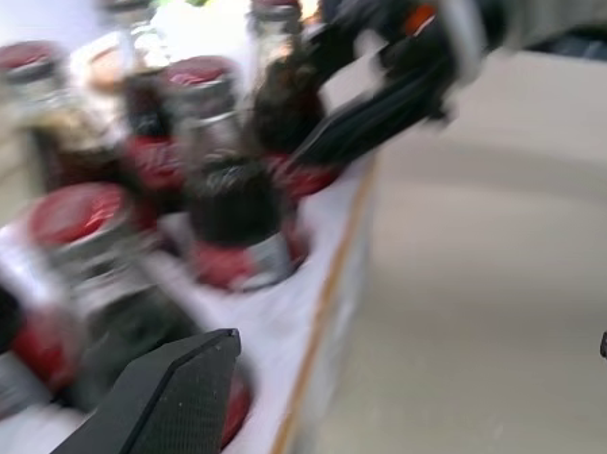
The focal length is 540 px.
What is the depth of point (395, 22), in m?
0.269
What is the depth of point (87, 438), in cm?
6.4
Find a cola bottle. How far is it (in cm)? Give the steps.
Position in the image: (248, 245)
Endpoints: (171, 66), (263, 287)
Span in pixels = sqrt((263 - 171)^2 + (287 - 66)^2) = 239 px
Actual span: about 9.7 cm
Distance = focal length * actual span / span in pixels = 540 * 9.7 / 239 = 21.9 cm
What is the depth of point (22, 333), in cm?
20.4
